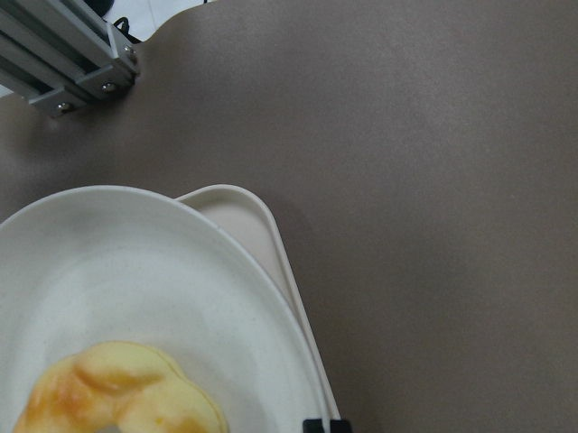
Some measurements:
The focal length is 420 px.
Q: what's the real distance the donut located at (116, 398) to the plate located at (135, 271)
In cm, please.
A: 5.8
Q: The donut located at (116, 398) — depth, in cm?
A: 16.4
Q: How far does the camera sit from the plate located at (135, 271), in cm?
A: 20.0
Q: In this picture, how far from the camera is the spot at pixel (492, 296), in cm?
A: 21.0
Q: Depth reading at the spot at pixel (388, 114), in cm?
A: 23.6
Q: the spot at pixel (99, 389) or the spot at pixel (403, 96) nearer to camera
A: spot at pixel (99, 389)
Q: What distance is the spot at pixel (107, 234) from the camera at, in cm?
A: 20.0
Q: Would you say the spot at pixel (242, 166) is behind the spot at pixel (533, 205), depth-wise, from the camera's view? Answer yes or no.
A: Yes.
